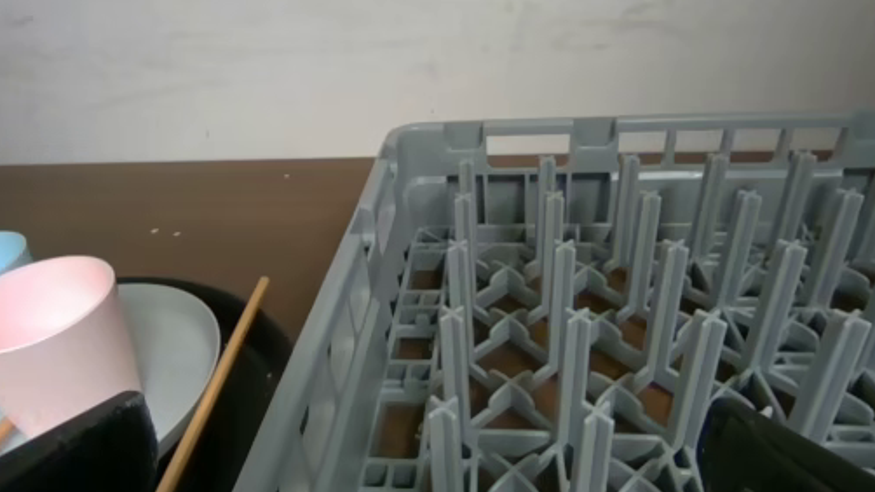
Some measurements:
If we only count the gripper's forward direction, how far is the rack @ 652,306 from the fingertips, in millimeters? 184 millimeters forward.
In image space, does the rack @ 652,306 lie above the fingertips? Yes.
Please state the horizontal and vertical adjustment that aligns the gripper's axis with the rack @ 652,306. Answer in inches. Move 4.9 inches right and 3.9 inches down.
